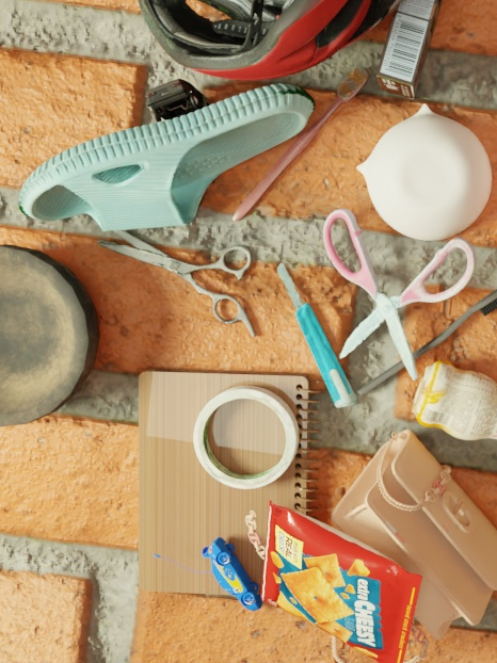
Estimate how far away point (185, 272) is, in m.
0.903
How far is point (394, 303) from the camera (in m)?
0.870
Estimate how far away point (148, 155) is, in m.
0.820
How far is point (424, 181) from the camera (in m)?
0.849
